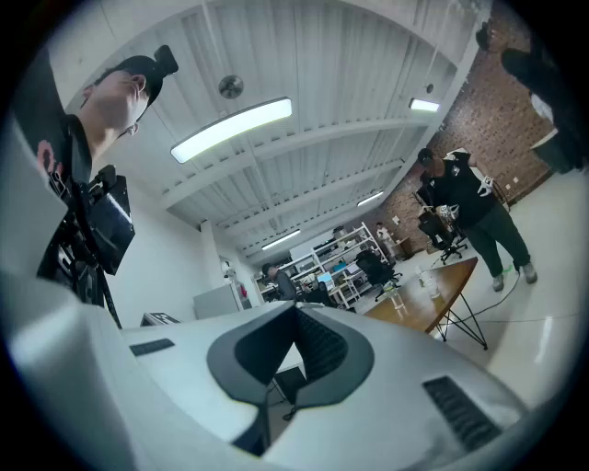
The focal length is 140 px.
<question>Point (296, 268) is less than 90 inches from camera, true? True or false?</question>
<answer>false</answer>
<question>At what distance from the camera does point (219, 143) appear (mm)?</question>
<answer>1439 millimetres</answer>
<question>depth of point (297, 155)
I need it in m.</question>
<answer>2.139 metres</answer>
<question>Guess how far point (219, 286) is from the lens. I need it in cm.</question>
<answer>200.4 centimetres</answer>
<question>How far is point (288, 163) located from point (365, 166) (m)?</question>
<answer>2.318 metres</answer>
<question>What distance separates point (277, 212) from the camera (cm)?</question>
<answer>310.2 centimetres</answer>
